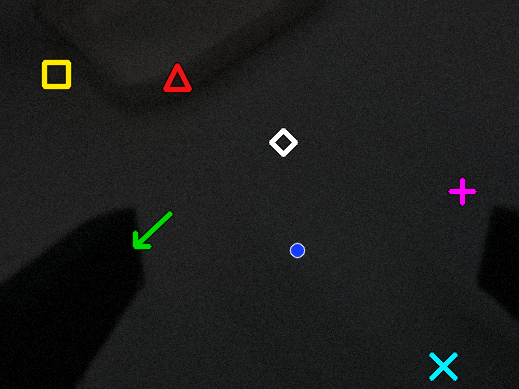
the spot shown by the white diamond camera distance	16 centimetres.
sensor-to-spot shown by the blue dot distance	13 centimetres.
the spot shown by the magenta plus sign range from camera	13 centimetres.
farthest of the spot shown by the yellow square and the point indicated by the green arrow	The spot shown by the yellow square.
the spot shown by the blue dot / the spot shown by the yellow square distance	19 centimetres.
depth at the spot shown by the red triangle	17 centimetres.
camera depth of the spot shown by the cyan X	10 centimetres.
